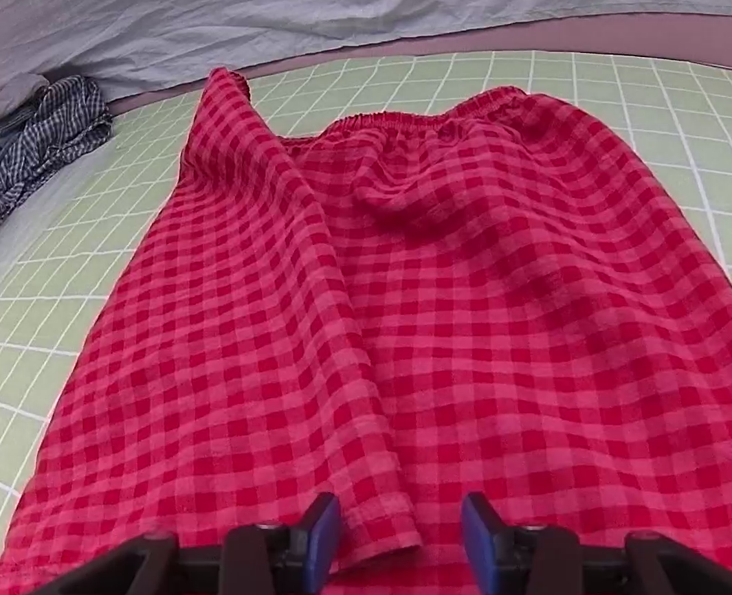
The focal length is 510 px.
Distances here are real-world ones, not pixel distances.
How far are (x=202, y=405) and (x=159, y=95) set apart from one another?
0.577m

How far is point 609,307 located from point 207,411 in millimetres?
164

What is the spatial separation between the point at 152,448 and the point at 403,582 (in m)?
0.117

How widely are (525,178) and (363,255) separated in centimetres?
8.8

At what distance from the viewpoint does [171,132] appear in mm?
511

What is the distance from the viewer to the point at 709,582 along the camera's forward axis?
2.33 inches

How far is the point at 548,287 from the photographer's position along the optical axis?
0.194 meters

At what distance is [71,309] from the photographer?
315mm

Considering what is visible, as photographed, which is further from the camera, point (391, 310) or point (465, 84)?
point (465, 84)

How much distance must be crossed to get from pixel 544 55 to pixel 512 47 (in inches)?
1.43

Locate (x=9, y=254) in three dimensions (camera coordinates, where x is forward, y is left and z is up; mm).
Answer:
(435, 370, 60)

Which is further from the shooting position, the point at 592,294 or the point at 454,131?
the point at 454,131

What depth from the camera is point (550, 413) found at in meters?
0.166

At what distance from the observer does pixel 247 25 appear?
543 millimetres

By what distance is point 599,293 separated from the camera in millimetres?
180

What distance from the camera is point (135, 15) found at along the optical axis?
56.6 cm

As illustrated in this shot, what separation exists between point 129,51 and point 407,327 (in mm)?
640

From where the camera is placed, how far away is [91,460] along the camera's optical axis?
183mm

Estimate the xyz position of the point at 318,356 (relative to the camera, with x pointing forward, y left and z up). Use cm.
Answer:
(19.5, 1.8, -2.2)

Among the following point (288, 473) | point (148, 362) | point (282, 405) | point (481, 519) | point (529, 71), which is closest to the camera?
point (481, 519)

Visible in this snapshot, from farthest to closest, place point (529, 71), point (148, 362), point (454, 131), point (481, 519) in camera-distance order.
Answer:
point (529, 71)
point (454, 131)
point (148, 362)
point (481, 519)

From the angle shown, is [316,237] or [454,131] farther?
[454,131]

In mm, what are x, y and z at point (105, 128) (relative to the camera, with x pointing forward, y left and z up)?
(581, 340, 232)
